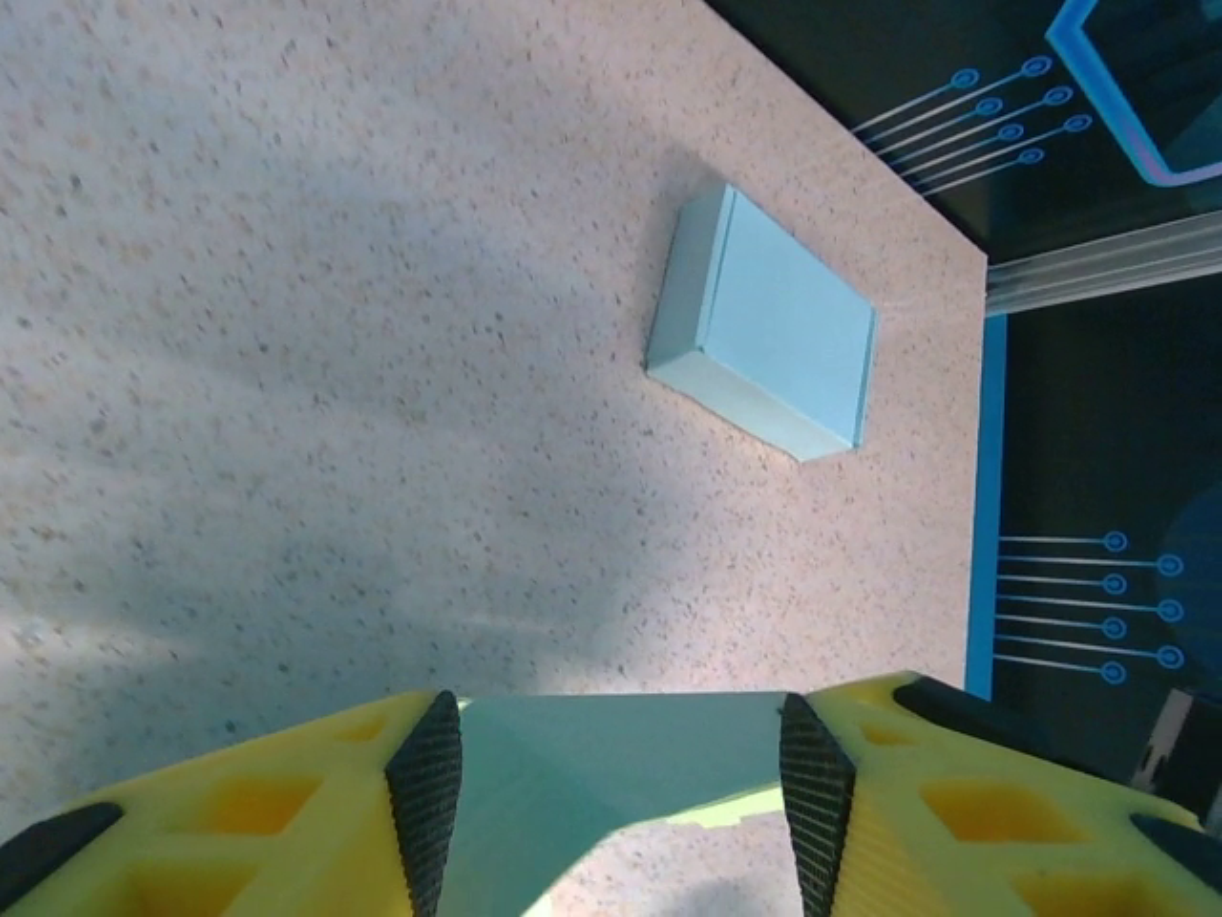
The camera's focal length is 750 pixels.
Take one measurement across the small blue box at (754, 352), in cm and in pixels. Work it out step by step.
Actual size ≈ 11.4 cm
Edges: (719, 414), (812, 254)
Apparent size = √((812 - 719)² + (414 - 254)²) = 185 px
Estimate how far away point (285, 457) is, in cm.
29.3
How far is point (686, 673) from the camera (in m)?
0.425
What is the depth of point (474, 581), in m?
0.343
